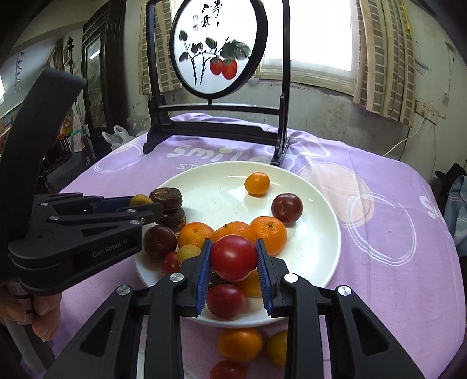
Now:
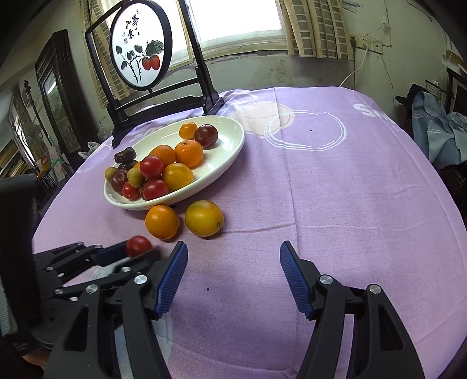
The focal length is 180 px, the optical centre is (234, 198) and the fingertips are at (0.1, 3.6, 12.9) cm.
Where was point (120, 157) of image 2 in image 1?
[162, 203]
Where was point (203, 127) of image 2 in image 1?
[288, 198]
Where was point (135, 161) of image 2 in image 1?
[181, 212]
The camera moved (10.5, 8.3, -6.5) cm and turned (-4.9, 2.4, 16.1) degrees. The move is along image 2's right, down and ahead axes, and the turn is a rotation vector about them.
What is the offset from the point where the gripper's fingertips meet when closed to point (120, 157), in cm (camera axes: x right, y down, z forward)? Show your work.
Match in image 1: (162, 203)
Lens distortion: too large to triangulate
Depth by eye ~ 26.4 cm
Right of the camera ~ -19.9 cm
Down from the camera ~ -7.2 cm
Offset = (right, down, depth) - fingertips = (-19.9, -7.2, 26.4) - (0.1, 3.6, 12.9) = (-20.0, -10.8, 13.5) cm
Between the fingers? no
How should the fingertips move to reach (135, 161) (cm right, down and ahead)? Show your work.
Match in image 1: (181, 212)
Lens distortion: too large to triangulate
Depth by eye ~ 28.5 cm
Right of the camera ~ -17.8 cm
Down from the camera ~ -6.7 cm
Offset = (right, down, depth) - fingertips = (-17.8, -6.7, 28.5) - (0.1, 3.6, 12.9) = (-17.9, -10.3, 15.6) cm
Between the fingers? no
